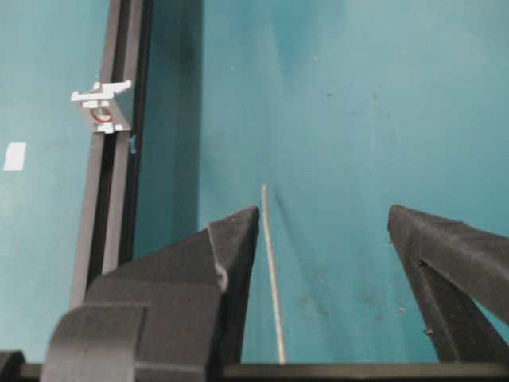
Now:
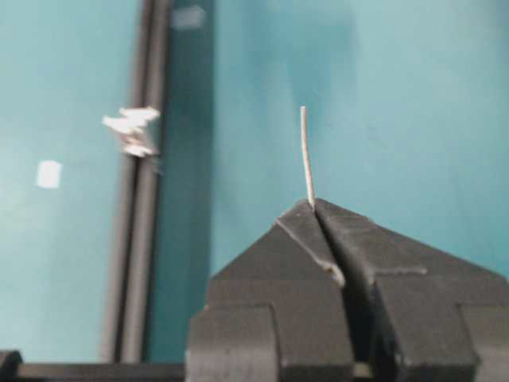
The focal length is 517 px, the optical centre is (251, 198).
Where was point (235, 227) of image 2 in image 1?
[221, 210]
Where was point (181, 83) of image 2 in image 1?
[160, 49]
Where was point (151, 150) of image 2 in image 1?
[121, 126]
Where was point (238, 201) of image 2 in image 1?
[225, 181]
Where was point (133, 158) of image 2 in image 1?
[102, 136]
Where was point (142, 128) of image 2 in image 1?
[110, 101]
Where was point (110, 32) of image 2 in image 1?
out of view
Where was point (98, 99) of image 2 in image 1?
[68, 70]
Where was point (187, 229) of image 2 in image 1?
[168, 214]
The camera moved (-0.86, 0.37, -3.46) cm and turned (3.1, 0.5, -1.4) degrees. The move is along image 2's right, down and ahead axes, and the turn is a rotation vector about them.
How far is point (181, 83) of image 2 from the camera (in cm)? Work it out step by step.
In image 1: (160, 49)
Lens distortion: small
Corrected for the turn = (160, 49) rotated by (-3.1, -0.5, 1.4) degrees = (160, 76)
Shift in x = 160 - 181 = -21 px
Pixels from centre = 160 - 251 = -91 px
Depth = (focal length · move right - pixels from centre · move ahead) / shift = (517 · (-0.86) - (-91) · (-3.46)) / (-21) = (-444.62 - 314.86) / (-21) = -759.48 / (-21) = 36.2 cm
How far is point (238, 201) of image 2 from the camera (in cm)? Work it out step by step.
In image 1: (225, 181)
Lens distortion: small
Corrected for the turn = (225, 181) rotated by (-3.1, -0.5, 1.4) degrees = (221, 208)
Shift in x = 221 - 238 = -17 px
Pixels from centre = 221 - 251 = -30 px
Depth = (focal length · move right - pixels from centre · move ahead) / shift = (517 · (-0.86) - (-30) · (-3.46)) / (-17) = (-444.62 - 103.8) / (-17) = -548.42 / (-17) = 32.3 cm
